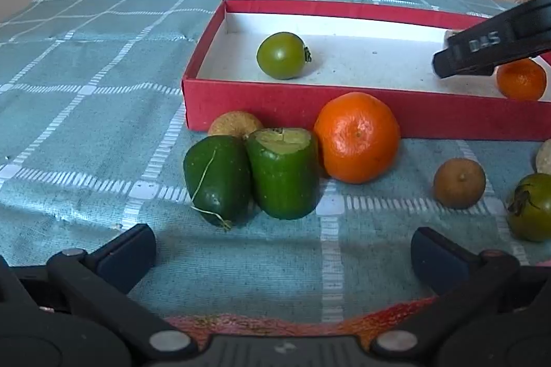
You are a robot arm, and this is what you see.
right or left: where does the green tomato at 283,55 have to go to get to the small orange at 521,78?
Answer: right
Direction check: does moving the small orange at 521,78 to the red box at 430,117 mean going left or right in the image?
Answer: left
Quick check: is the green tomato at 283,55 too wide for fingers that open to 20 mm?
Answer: yes
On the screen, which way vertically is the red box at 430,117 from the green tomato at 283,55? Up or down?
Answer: down
